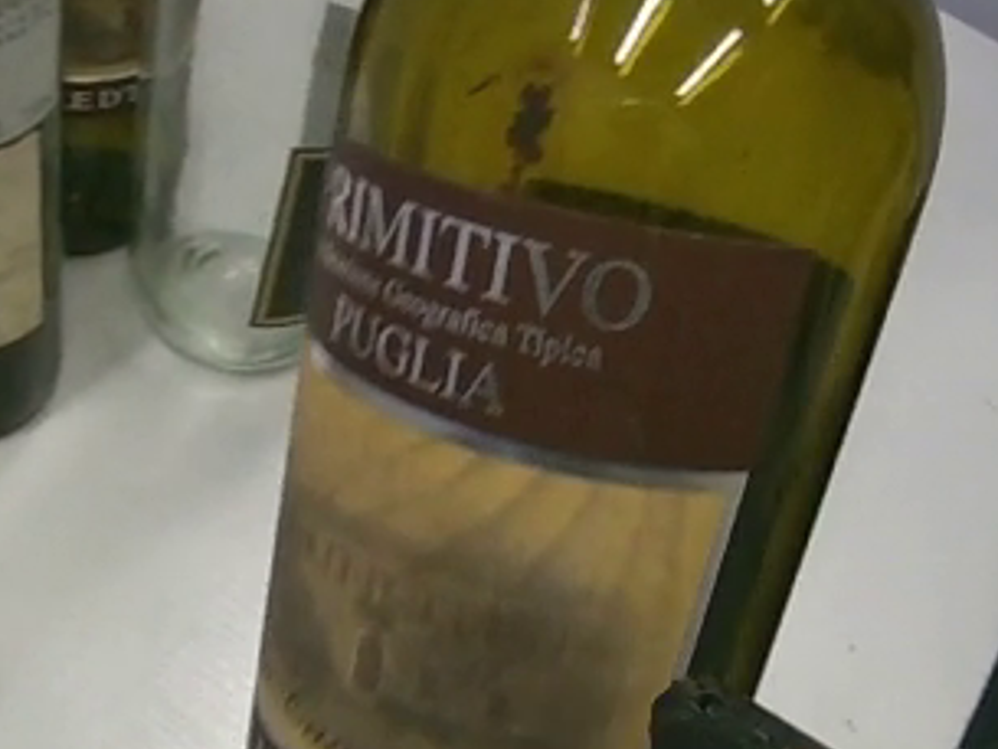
[INFO] width across the brown label near (x=564, y=331): 25 millimetres
[INFO] depth to the brown label near (x=564, y=331): 136 millimetres
[INFO] the brown label near (x=564, y=331) size along longest axis: 54 millimetres
